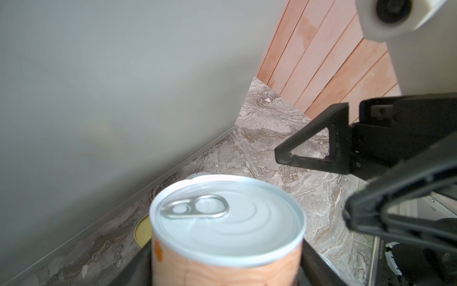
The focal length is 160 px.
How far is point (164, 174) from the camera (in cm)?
28.2
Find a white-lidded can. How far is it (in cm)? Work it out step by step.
Location: (229, 224)
Edge pixels: (152, 230), (305, 230)
Apparent size = 305 - 152 = 153 px
True size: about 6.3 cm
Distance = focal length * true size / apparent size = 160 * 6.3 / 153 = 6.6 cm
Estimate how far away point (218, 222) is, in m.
0.072
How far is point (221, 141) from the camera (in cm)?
38.2
